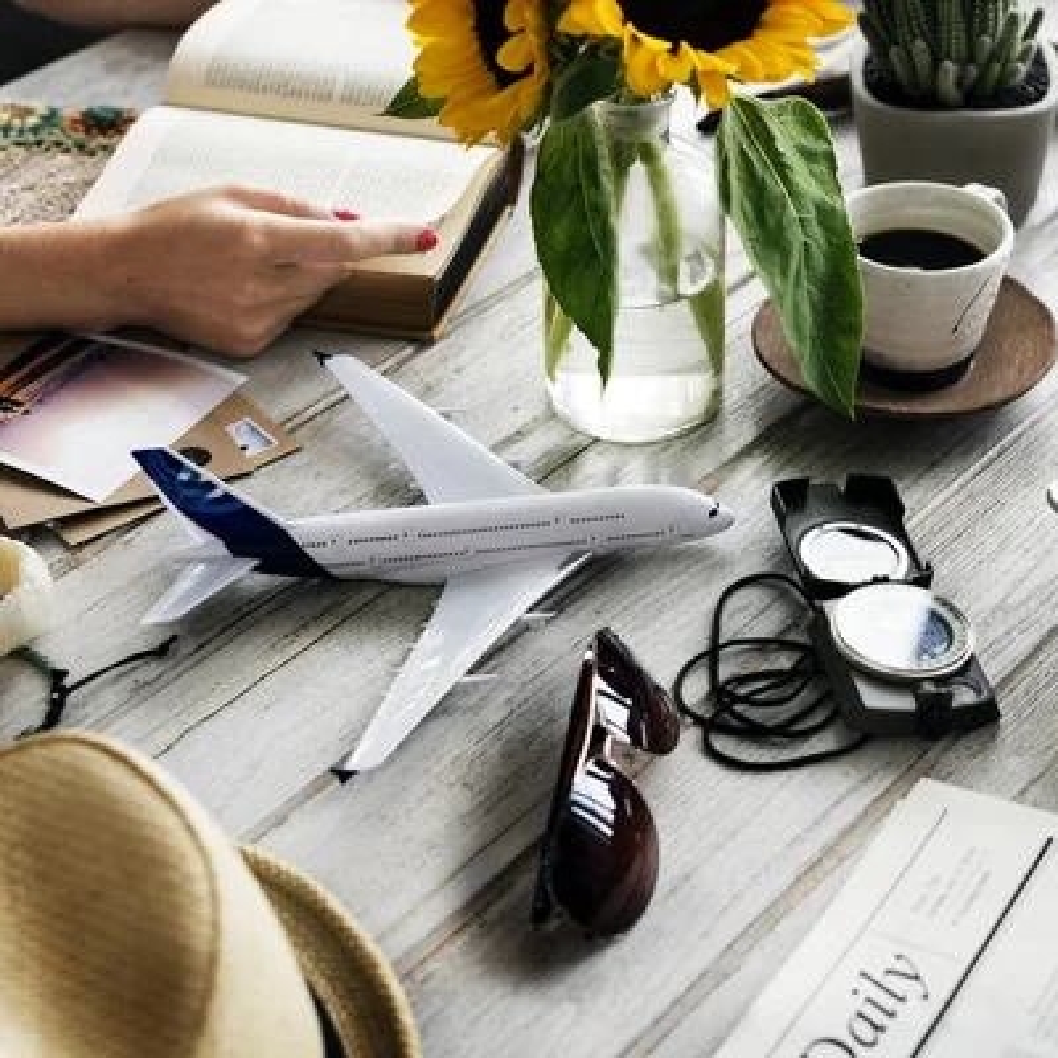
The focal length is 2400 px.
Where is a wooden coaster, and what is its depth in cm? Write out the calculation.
Position in the image: (972, 395)
Edges: (773, 374), (1056, 355)
Apparent size = √((1056 − 773)² + (374 − 355)²) = 284 px
Actual size ≈ 14.6 cm
Depth = focal length × actual size / apparent size = 2400 × 14.6 / 284 = 123.4 cm
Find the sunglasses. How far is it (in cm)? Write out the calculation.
Position in the image: (604, 797)
Edges: (588, 932), (614, 633)
Apparent size = √((614 − 588)² + (932 − 633)²) = 300 px
Actual size ≈ 12.5 cm
Depth = focal length × actual size / apparent size = 2400 × 12.5 / 300 = 100.0 cm
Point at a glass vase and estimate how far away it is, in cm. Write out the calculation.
Position in the image: (649, 292)
Edges: (633, 443), (670, 96)
Apparent size = √((670 − 633)² + (443 − 96)²) = 349 px
Actual size ≈ 16.7 cm
Depth = focal length × actual size / apparent size = 2400 × 16.7 / 349 = 114.8 cm
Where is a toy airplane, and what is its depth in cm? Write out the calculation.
Position in the image: (419, 543)
Edges: (175, 554), (731, 522)
Apparent size = √((731 − 175)² + (554 − 522)²) = 557 px
Actual size ≈ 25.9 cm
Depth = focal length × actual size / apparent size = 2400 × 25.9 / 557 = 111.6 cm
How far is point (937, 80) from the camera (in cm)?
131.1
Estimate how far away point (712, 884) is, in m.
1.007
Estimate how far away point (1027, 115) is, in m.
1.318
